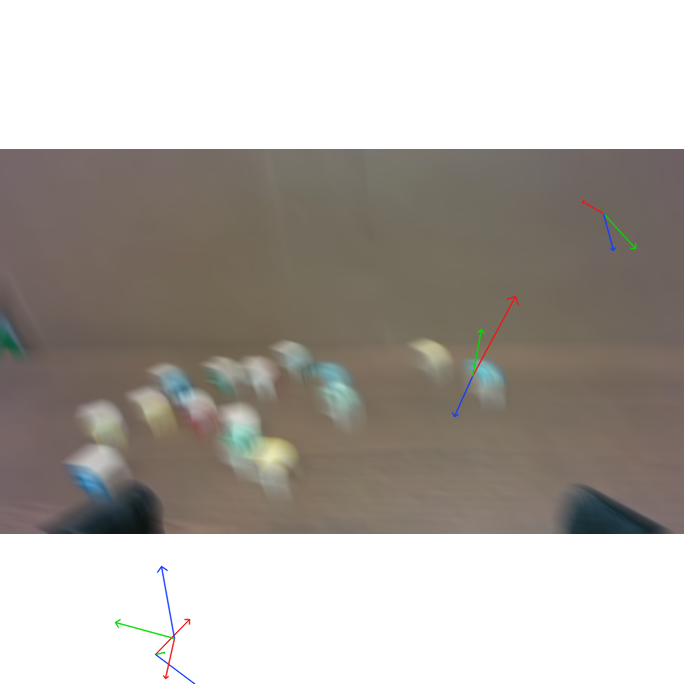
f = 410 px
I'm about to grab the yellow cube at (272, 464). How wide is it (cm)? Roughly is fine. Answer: About 4 centimeters
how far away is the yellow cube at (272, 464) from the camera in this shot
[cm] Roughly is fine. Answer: About 37 centimeters
